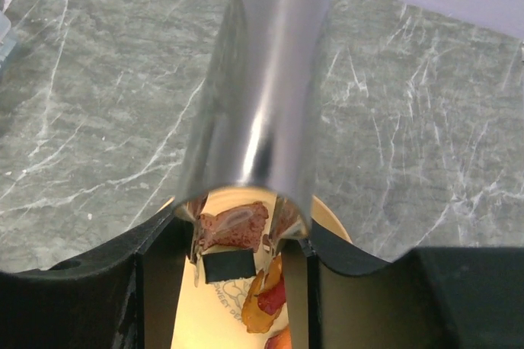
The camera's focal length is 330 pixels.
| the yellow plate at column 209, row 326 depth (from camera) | 27.8 cm |
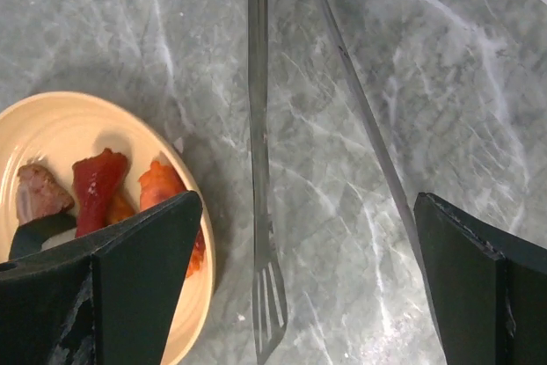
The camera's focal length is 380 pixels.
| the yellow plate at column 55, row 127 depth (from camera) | 25.7 cm |
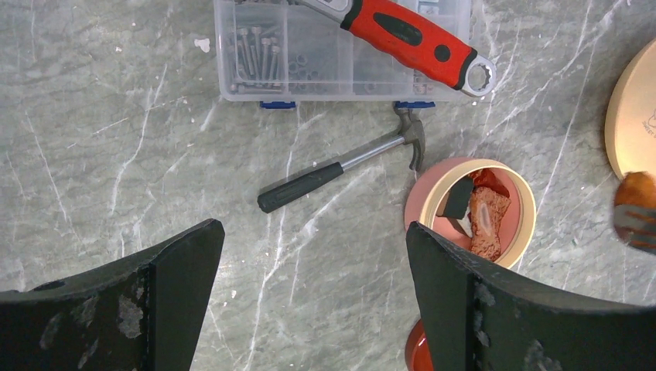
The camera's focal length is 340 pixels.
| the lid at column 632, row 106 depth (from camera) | 37.0 cm |
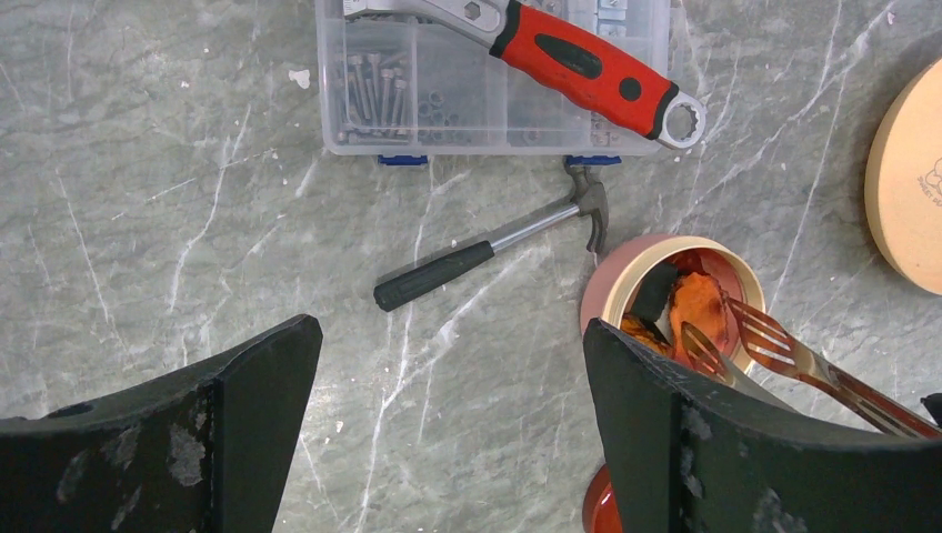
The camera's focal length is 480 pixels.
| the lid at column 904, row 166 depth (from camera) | 38.2 cm |
